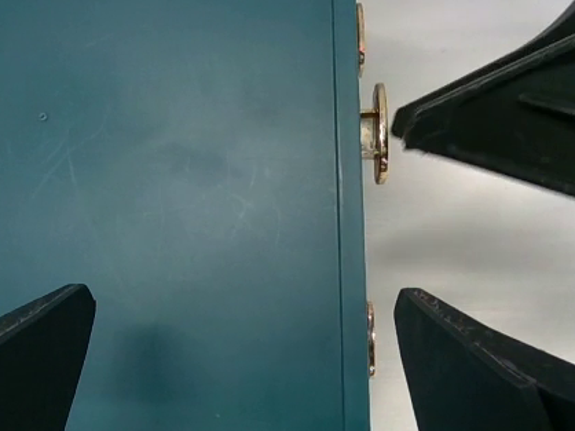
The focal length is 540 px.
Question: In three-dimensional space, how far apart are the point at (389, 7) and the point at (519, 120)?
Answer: Estimated: 30.0 cm.

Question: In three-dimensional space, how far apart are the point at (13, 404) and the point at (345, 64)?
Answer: Estimated: 14.2 cm.

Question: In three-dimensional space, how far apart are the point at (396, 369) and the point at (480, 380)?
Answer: Estimated: 30.4 cm.

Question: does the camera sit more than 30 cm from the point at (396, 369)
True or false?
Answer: true

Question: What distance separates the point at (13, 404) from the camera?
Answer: 10.0 cm from the camera.

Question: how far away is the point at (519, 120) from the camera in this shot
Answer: I'd say 17.2 cm.

